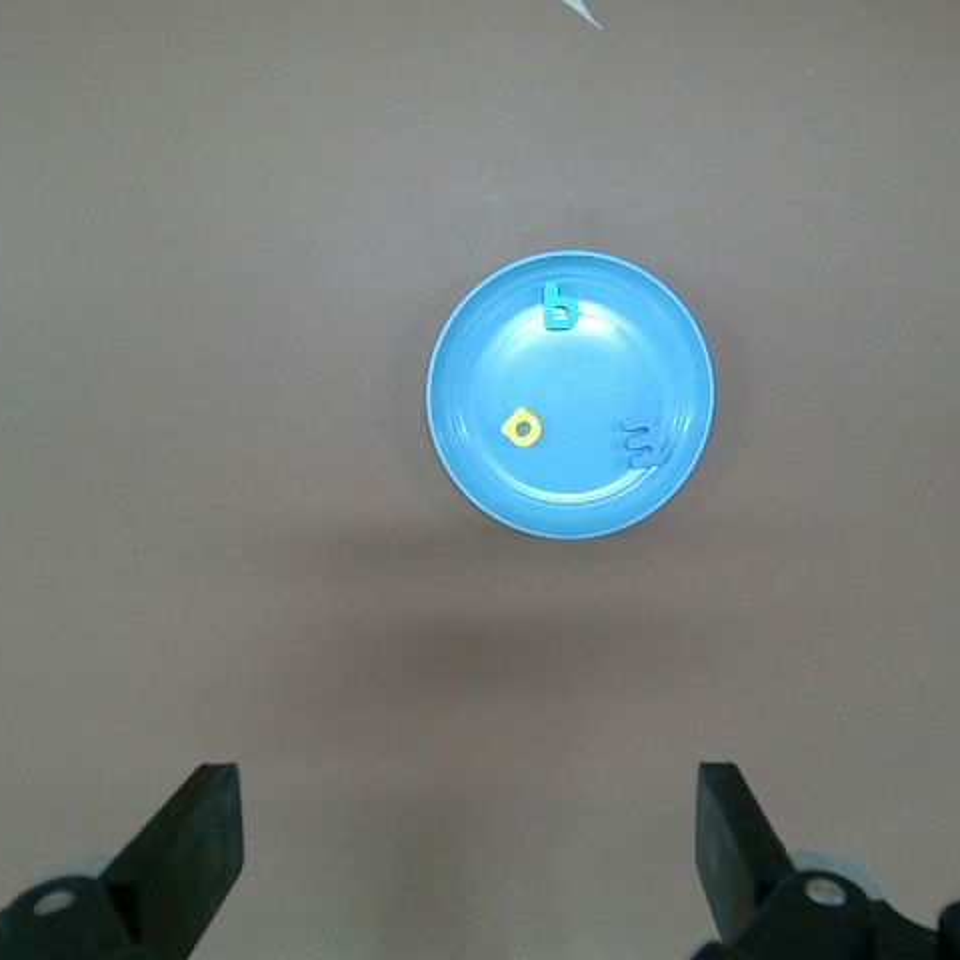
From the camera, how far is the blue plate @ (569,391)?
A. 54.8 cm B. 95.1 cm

A

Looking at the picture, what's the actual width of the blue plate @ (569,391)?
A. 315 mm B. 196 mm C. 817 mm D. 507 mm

B

